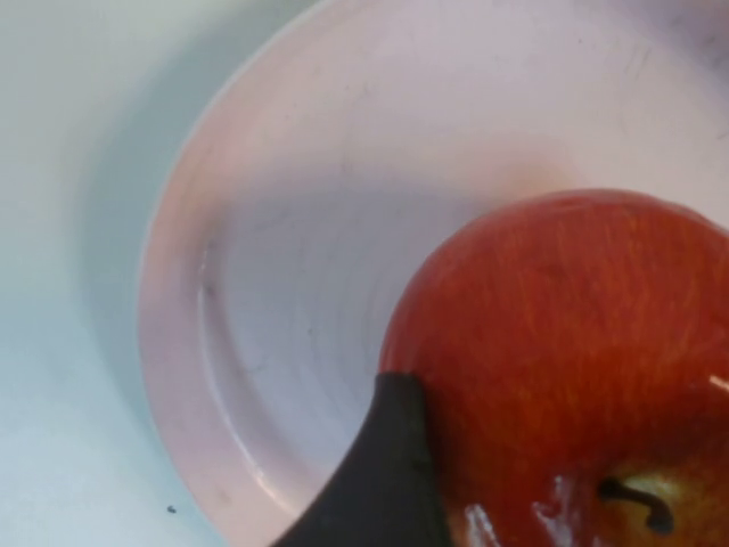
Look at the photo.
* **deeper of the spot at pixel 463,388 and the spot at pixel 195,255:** the spot at pixel 195,255
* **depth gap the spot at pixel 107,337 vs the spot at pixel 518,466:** 10.8 cm
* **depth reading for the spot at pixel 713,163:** 16.3 cm
